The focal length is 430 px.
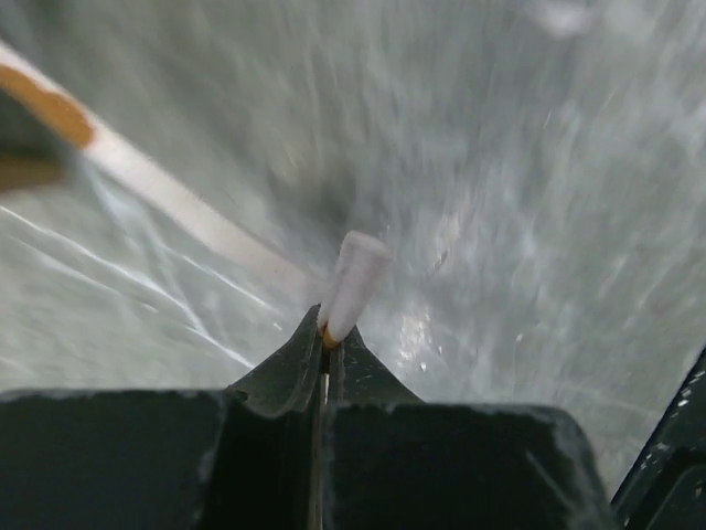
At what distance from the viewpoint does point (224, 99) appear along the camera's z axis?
16.5cm

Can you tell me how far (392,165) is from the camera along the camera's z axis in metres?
0.17

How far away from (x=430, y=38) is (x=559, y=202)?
0.08 m

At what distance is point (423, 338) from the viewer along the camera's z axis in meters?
0.19

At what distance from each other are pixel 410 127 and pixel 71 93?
0.434 feet

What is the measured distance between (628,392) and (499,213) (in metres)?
0.11

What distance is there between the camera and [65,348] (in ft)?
0.66

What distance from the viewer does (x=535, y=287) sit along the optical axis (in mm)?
184

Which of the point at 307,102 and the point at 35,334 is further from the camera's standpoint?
the point at 35,334

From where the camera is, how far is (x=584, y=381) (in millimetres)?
198

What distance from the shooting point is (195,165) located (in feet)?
0.57

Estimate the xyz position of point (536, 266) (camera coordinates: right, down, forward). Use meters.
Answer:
(0.078, -0.001, 0.181)

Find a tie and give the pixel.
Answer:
(353, 277)

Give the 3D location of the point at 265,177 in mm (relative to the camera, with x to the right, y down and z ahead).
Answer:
(-35, -36, 173)

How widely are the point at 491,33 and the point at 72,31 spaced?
15.5cm

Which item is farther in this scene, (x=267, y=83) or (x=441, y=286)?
(x=441, y=286)

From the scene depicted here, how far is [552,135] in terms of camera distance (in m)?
0.17
